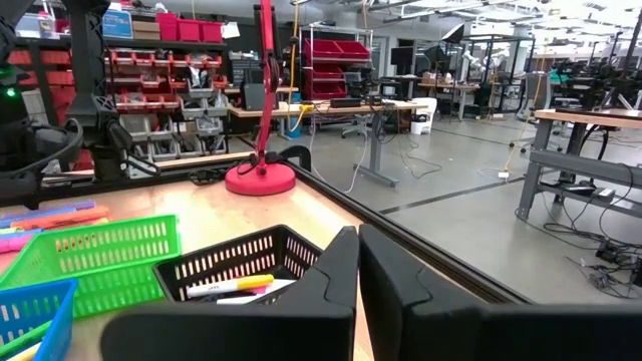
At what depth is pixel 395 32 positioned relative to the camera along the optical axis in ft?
17.046

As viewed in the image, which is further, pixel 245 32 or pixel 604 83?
pixel 245 32

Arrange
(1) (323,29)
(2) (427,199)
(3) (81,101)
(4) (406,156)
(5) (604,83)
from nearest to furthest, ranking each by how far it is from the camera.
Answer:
(3) (81,101) → (5) (604,83) → (2) (427,199) → (4) (406,156) → (1) (323,29)

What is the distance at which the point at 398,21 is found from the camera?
5.116 meters

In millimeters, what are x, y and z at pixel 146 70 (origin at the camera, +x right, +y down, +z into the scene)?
(-1096, -691, 2038)

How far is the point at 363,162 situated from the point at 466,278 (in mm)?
3251

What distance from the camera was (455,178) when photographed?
3.171 metres

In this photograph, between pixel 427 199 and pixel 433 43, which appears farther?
pixel 433 43

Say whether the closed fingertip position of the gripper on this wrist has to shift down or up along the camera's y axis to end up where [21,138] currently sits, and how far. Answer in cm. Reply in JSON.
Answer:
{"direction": "up", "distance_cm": 7.9}

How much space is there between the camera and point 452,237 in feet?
6.964

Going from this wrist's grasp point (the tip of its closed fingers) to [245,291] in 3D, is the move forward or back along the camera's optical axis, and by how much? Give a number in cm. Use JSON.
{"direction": "forward", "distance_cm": 23.1}

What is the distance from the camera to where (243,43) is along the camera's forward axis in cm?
437.6

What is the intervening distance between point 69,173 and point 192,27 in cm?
175.5

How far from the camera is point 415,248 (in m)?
0.450

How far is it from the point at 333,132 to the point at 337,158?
4.581 feet

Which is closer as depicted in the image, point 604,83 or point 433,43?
point 604,83

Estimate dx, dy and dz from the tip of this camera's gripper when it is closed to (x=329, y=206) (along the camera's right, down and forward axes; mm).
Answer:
(5, 28, 487)

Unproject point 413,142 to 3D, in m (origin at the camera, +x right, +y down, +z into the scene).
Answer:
(1.280, -0.522, 4.519)

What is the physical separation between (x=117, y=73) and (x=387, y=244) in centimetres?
234.7

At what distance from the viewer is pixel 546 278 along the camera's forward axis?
1715 mm

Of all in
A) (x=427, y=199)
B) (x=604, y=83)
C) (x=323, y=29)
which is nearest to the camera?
(x=604, y=83)

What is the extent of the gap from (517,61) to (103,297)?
6188 mm

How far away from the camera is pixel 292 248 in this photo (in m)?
0.385

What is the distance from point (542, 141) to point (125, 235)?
2.459m

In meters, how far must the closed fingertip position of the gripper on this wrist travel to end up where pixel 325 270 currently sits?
0.038

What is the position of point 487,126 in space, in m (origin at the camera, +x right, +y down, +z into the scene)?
(2.570, -0.834, 5.038)

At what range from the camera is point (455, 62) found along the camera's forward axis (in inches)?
207.29
